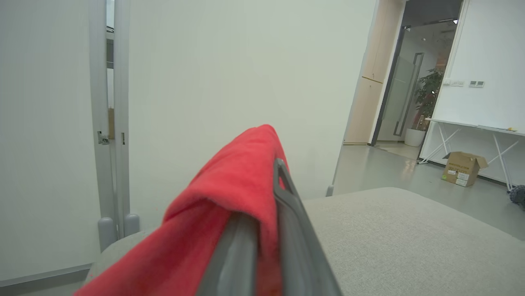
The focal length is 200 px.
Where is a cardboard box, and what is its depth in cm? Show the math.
Pixel: (465, 168)
Opposite edges: (459, 185), (470, 153)
Apparent size = √((470 − 459)² + (185 − 153)²) = 34 px
Actual size ≈ 35.4 cm
Distance = focal length × actual size ÷ apparent size = 200 × 35.4 ÷ 34 = 208.2 cm
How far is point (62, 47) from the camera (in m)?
0.45
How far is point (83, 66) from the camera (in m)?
0.48
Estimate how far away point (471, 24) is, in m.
2.36
